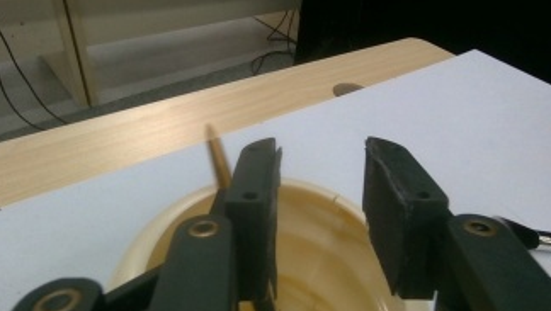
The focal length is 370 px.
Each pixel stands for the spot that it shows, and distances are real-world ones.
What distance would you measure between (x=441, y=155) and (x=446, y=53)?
308 mm

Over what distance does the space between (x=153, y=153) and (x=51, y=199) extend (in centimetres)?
9.0

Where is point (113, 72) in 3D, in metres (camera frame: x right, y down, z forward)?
(-0.670, -0.345, 1.530)

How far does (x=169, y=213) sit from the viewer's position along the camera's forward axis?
10.9 centimetres

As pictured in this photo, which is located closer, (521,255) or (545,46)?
(521,255)

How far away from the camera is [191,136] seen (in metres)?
0.34

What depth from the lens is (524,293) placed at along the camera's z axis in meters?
0.05

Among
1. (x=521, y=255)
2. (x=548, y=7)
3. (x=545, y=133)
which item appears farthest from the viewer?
(x=548, y=7)

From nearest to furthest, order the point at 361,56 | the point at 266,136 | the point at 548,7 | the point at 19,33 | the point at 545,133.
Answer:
the point at 266,136
the point at 545,133
the point at 361,56
the point at 548,7
the point at 19,33

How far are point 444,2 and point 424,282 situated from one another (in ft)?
4.04

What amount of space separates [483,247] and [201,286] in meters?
0.05

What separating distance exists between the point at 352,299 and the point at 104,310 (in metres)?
0.12

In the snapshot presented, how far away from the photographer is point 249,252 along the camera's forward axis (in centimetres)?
7.8

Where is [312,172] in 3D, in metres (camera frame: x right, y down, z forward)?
(0.029, 0.013, 0.294)

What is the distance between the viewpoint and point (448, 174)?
314 millimetres

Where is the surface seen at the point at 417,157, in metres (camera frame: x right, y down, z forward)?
(0.127, 0.001, 0.326)

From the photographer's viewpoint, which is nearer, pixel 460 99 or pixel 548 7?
pixel 460 99

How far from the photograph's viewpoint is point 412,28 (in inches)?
48.58

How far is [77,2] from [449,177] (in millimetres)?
1282

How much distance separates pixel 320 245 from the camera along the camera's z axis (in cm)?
15.5

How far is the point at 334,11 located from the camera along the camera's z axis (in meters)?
1.37

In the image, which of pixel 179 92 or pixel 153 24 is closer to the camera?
pixel 153 24

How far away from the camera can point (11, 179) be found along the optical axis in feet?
0.91
